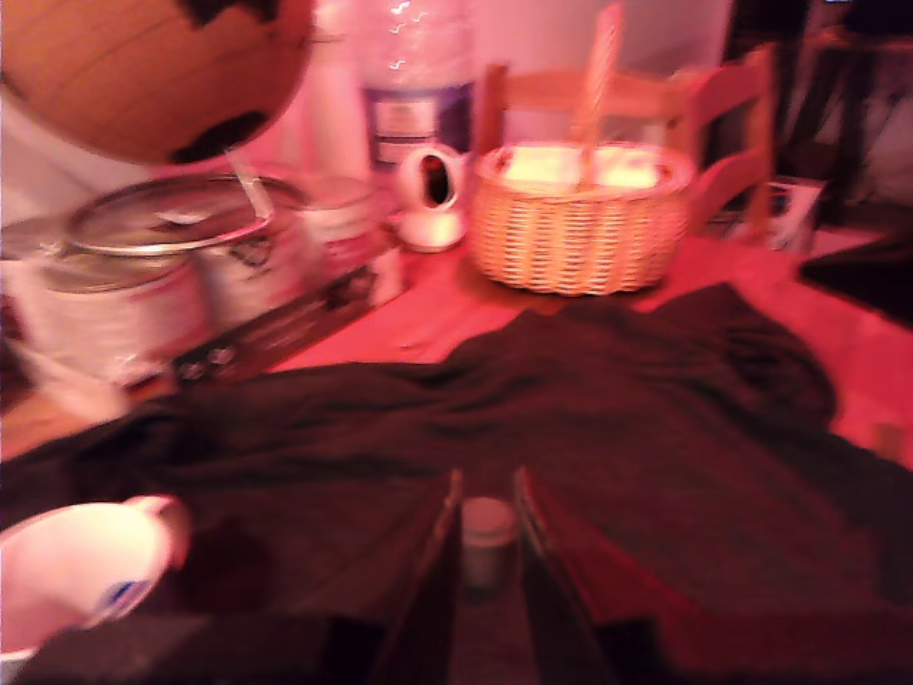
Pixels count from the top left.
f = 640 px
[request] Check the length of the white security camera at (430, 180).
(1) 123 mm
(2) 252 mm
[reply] (1)
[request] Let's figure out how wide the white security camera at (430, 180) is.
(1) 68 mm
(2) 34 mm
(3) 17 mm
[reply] (1)
